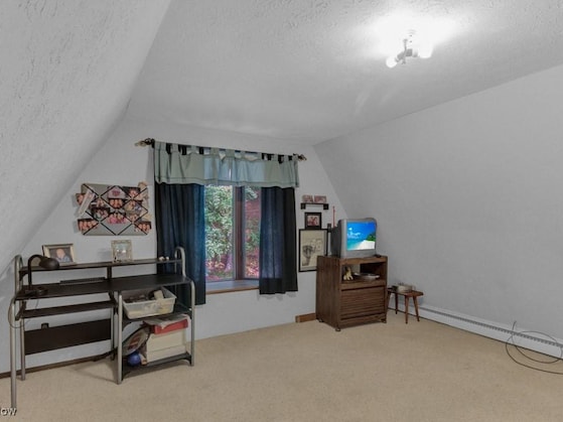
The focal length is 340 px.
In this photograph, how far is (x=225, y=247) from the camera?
401cm

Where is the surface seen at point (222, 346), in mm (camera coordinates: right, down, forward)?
(-591, 1351, 3343)

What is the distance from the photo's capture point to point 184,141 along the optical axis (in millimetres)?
3463

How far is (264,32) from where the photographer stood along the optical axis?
5.69 feet

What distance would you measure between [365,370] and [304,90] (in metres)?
2.33

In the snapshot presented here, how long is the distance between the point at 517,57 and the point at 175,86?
87.0 inches

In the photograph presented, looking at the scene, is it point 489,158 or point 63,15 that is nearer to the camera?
point 63,15

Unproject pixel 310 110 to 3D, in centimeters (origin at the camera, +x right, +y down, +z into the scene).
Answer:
(26, -89, 297)

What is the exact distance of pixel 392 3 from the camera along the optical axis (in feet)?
4.88

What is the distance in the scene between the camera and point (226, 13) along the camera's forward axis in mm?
1573

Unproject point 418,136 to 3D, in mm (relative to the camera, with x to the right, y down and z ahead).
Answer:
(1279, -697, 3133)

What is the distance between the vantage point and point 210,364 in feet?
9.72

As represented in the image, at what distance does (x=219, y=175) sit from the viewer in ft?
11.7

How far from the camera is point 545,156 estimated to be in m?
2.43

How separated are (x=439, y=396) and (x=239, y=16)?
2755 mm

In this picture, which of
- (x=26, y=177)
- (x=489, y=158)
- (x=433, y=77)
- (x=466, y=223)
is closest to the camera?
(x=26, y=177)

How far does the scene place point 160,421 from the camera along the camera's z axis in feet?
7.04

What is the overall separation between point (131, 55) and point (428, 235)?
340 cm

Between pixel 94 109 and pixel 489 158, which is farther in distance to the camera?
pixel 489 158

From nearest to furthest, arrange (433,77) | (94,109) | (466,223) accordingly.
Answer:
(94,109), (433,77), (466,223)

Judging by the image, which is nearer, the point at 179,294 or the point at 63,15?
the point at 63,15

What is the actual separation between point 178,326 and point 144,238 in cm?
91

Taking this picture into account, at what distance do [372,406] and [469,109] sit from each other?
2.32 m
